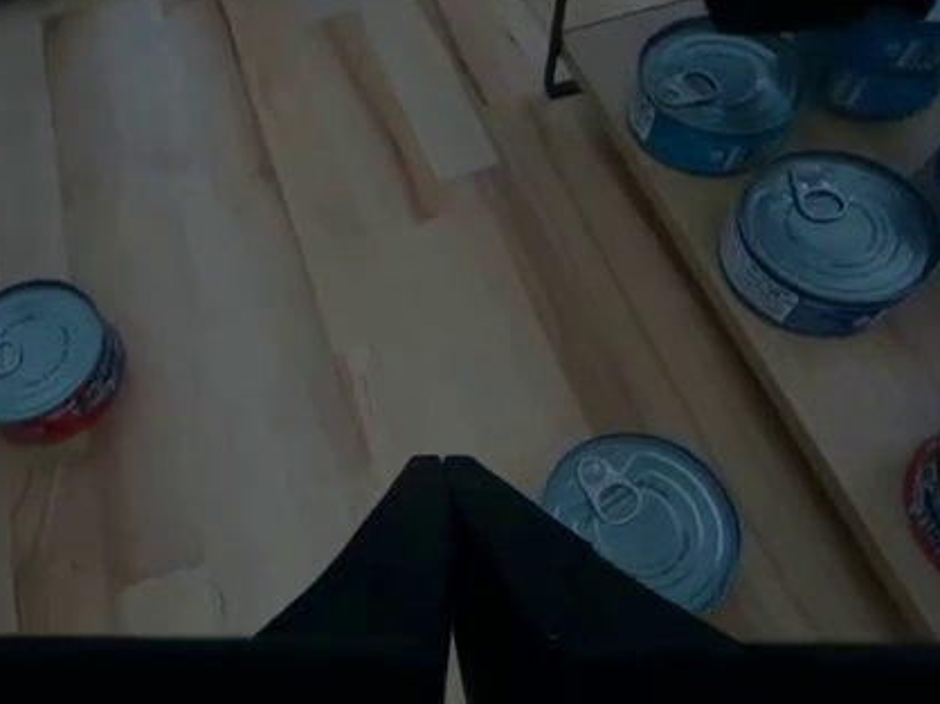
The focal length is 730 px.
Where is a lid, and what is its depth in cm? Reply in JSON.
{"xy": [633, 495], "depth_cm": 32.3}
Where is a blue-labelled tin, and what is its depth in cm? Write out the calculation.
Pixel: (718, 82)
Opposite edges: (640, 79), (790, 121)
Apparent span = sqrt((790 - 640)^2 + (121 - 79)^2) = 156 px
True span ≈ 7.6 cm
Depth = focal length * true span / apparent span = 730 * 7.6 / 156 = 35.6 cm
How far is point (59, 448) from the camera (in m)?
0.387
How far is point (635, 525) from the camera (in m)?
0.316
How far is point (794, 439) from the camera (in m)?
0.358
